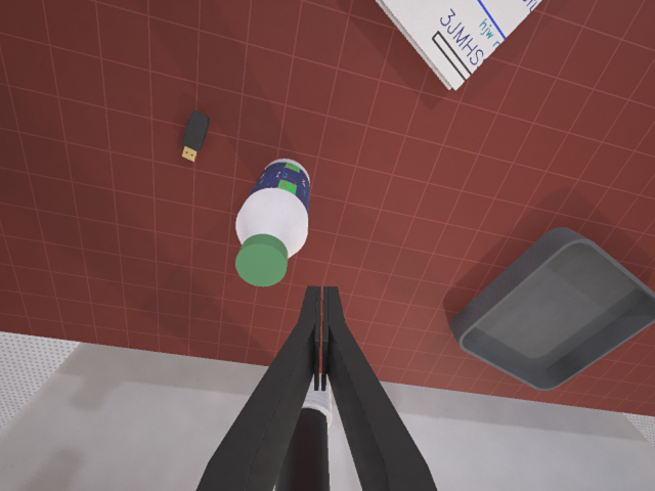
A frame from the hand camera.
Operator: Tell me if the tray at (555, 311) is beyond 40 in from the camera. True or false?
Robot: false
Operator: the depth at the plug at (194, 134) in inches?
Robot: 11.5 in
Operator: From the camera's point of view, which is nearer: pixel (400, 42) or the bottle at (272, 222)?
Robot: the bottle at (272, 222)
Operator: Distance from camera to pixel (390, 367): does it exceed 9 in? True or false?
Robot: true
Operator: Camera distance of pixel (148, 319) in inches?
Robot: 16.1 in
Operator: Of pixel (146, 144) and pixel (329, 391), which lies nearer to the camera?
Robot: pixel (146, 144)
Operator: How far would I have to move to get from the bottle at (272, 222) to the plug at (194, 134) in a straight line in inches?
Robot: 6.4 in
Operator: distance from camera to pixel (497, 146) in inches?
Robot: 12.5 in
